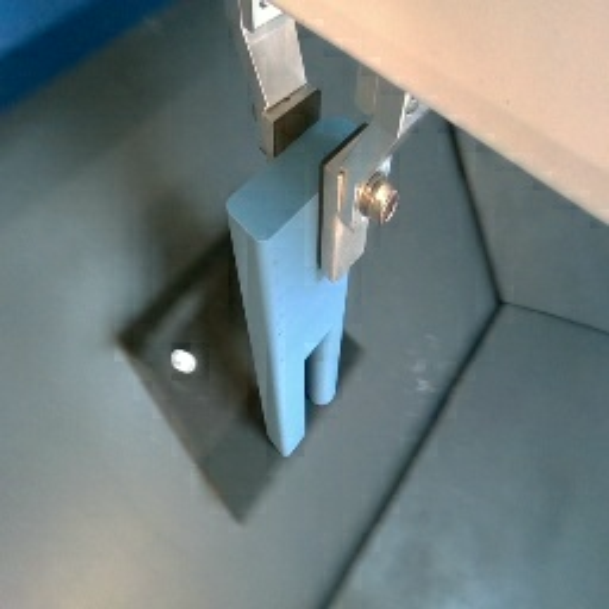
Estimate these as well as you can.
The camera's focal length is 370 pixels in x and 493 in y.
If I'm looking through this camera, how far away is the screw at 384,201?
122 mm or so.
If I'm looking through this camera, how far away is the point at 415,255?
345 mm or so.
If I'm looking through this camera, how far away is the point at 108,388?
210 mm or so.
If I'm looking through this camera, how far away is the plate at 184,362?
220 mm or so.
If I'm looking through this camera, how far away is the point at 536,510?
325 mm or so.
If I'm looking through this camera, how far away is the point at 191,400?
229 mm or so.
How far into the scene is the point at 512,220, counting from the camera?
The depth is 379 mm.
